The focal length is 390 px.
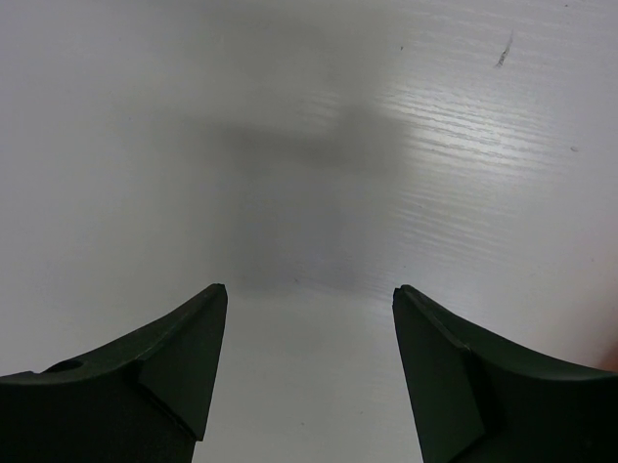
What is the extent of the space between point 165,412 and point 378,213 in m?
0.145

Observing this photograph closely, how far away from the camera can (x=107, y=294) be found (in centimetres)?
24.0

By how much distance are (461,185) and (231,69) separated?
5.02 inches

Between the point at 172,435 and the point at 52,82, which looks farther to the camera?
the point at 52,82

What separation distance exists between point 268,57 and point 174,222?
0.102 m

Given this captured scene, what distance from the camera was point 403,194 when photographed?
7.82 inches

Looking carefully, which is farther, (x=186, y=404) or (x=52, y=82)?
(x=52, y=82)

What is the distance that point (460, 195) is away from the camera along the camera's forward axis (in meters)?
0.196

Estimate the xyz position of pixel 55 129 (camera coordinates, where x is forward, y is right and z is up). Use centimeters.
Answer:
(20.7, -13.6, 5.5)

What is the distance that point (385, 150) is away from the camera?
7.56 inches

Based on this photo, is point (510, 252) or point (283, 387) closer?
point (510, 252)

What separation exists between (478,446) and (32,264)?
264mm

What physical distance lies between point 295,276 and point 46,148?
0.506 ft

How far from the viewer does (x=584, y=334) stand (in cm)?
21.4

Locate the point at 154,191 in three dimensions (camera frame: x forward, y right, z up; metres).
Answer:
(0.213, -0.085, 0.022)

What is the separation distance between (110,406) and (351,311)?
0.172m

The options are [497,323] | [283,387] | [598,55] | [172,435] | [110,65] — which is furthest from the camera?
[283,387]

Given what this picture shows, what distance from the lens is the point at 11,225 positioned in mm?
231

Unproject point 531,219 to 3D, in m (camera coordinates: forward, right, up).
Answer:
(0.195, 0.115, 0.006)

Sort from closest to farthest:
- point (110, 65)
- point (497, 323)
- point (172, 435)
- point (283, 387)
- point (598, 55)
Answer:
point (172, 435)
point (598, 55)
point (110, 65)
point (497, 323)
point (283, 387)

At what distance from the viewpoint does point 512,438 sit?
62 millimetres

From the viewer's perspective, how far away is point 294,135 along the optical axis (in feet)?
0.638

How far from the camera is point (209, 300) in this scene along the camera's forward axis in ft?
0.404
